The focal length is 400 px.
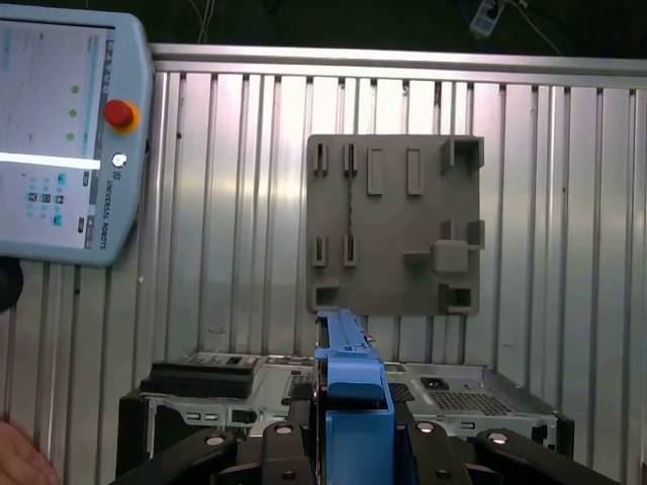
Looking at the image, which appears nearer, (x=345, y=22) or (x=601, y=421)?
(x=601, y=421)

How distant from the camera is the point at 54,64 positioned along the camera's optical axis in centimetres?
47.1

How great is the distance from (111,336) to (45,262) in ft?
0.420

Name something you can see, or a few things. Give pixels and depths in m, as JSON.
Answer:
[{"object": "pendant", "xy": [61, 132], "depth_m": 0.469}]

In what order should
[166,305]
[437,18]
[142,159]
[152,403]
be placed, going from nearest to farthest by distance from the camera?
[152,403], [142,159], [166,305], [437,18]

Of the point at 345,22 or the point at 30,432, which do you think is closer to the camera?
the point at 30,432

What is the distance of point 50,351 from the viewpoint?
49.6cm

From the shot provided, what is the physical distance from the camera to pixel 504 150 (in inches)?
19.39

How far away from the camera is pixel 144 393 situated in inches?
12.99

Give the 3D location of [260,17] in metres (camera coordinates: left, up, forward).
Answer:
(0.206, 0.781, 1.355)

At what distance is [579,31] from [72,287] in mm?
1631

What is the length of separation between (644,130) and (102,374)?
0.737m

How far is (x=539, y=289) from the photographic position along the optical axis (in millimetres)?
486

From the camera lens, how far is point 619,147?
49.0 cm

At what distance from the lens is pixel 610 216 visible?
0.487 meters

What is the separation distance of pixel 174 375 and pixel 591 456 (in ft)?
1.618

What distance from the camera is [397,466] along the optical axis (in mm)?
121

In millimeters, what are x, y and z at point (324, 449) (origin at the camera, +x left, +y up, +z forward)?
(-1, -63, 124)
